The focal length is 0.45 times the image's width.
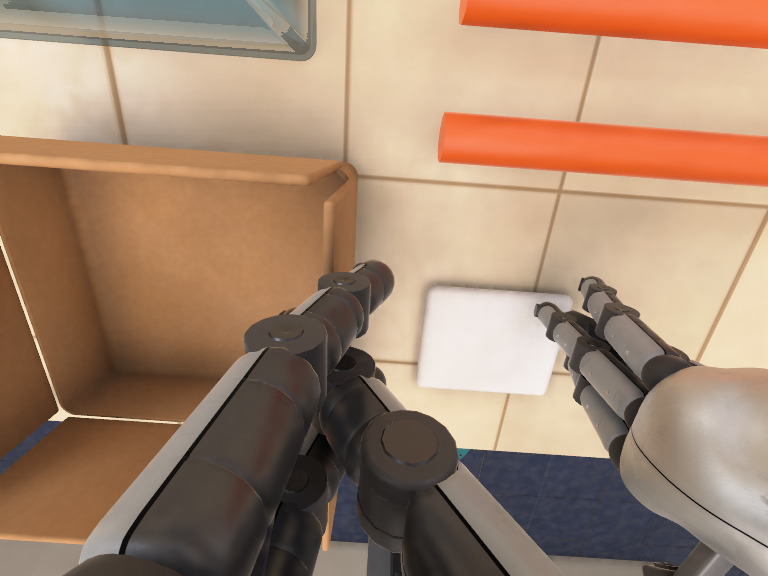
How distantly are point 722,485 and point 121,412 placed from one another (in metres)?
0.36

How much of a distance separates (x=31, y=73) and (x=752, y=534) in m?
0.44

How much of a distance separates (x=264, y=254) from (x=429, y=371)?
17.2 centimetres

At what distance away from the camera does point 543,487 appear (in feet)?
5.15

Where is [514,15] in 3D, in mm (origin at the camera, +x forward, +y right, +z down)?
(153, 56, -117)

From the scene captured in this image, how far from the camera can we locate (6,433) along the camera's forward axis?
238 millimetres

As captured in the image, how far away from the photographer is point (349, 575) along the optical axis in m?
1.60

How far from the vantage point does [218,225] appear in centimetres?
27.7

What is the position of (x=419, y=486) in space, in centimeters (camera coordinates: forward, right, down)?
(6.9, 0.7, 3.9)

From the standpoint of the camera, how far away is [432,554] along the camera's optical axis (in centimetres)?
6.1

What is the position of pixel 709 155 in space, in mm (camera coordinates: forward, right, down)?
(187, 171, -70)

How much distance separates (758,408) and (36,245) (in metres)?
0.40

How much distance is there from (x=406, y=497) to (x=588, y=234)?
27.2cm

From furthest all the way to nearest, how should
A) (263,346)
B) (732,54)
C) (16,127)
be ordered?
1. (16,127)
2. (732,54)
3. (263,346)

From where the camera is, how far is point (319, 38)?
9.12 inches

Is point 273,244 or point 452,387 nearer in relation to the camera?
point 273,244

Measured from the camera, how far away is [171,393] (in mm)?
307

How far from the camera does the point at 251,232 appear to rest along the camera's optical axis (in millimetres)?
279

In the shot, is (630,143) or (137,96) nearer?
(630,143)

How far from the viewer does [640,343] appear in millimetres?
167

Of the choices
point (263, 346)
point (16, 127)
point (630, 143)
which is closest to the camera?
point (263, 346)

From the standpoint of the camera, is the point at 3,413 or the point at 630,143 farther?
the point at 3,413

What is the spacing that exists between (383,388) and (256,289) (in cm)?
22.8
